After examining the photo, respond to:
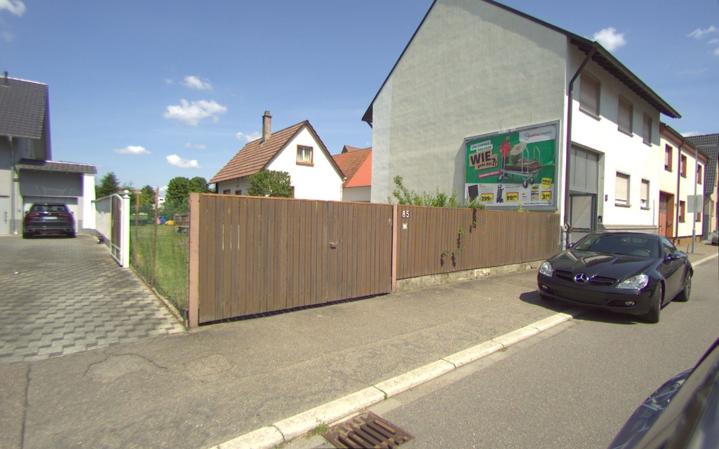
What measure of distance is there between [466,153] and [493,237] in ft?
22.0

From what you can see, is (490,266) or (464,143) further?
(464,143)

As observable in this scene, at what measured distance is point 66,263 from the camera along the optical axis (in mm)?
9375

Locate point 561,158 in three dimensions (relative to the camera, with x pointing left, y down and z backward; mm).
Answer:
(-6705, -1937, -12067)

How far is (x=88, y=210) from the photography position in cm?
2198

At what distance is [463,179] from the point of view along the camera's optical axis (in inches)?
599

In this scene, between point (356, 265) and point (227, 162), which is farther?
point (227, 162)

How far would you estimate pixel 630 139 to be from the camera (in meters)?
16.3

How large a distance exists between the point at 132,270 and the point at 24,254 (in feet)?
17.3

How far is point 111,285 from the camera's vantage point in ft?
22.9

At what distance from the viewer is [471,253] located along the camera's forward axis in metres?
8.64

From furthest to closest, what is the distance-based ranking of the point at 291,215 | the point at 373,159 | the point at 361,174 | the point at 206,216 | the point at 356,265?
1. the point at 361,174
2. the point at 373,159
3. the point at 356,265
4. the point at 291,215
5. the point at 206,216

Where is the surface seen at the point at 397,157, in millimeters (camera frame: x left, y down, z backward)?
(-2121, -3015, -18558)

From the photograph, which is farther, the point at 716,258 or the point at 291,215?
the point at 716,258

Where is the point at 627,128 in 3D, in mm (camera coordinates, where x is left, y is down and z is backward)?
(-11650, -3793, -15880)

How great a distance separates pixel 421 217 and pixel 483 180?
8.05m

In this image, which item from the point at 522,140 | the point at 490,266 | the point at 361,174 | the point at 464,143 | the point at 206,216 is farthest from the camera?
the point at 361,174

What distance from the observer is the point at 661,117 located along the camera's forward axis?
1959cm

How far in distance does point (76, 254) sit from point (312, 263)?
9512 millimetres

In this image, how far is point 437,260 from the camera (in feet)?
25.6

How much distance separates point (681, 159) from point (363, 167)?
21.2m

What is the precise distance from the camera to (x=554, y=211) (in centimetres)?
1227

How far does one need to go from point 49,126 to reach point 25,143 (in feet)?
18.9
